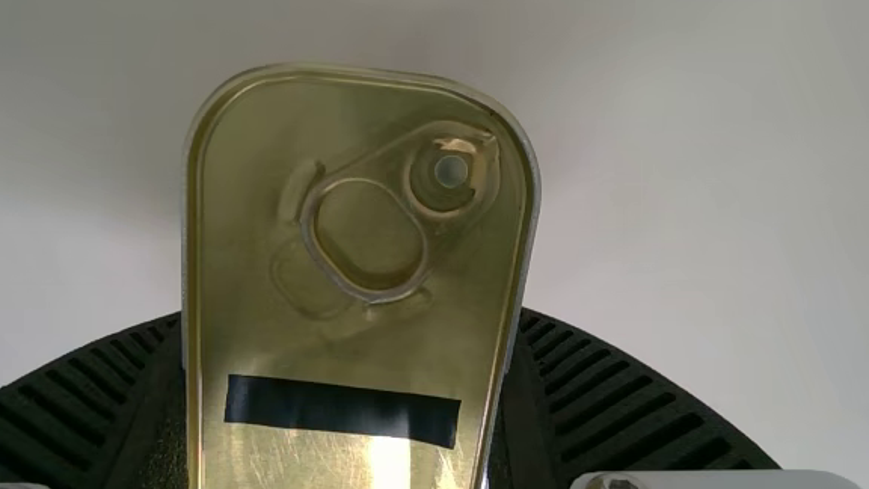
The range from the camera to the gold tin located at [361, 202] is 90 millimetres.
The span of the black strip located at [267, 402] along its longest direction is 37 millimetres.
Taking depth into account, the black strip located at [267, 402] and the gold tin located at [361, 202] are 36 millimetres apart.
